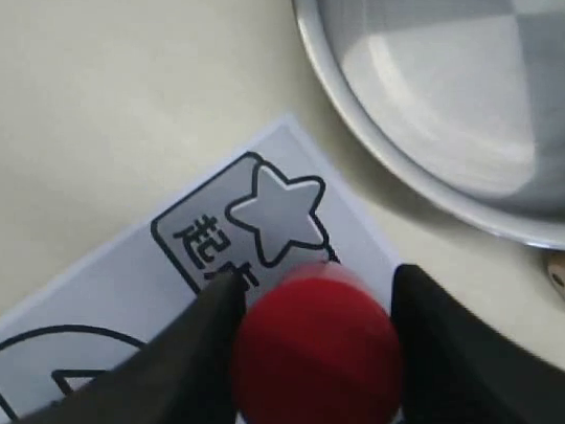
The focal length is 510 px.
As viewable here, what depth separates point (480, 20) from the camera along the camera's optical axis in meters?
0.199

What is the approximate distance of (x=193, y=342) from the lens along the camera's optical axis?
0.086 meters

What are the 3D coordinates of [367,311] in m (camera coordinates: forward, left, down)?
(0.097, -0.016, 0.019)

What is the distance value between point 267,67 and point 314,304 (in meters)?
0.123

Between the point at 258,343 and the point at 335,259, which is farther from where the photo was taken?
the point at 335,259

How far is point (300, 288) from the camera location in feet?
0.325

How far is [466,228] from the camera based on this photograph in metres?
0.197

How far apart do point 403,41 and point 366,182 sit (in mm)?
57

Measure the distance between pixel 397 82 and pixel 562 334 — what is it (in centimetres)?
11.4

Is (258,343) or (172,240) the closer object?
(258,343)

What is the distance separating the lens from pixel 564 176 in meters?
0.196

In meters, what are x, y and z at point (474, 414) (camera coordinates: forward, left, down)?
(0.067, -0.024, 0.026)

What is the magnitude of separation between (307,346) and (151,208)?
113mm

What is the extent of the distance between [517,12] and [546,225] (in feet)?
0.318

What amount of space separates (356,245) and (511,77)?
9.0 cm

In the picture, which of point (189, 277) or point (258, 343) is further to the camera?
point (189, 277)

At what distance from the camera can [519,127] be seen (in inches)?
7.80

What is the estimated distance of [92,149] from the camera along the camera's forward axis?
193 mm

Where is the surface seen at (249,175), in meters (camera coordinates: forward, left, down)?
(0.194, 0.012, -0.014)

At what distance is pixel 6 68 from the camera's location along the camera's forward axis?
0.193 m

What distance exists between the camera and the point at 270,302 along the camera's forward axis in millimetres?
99
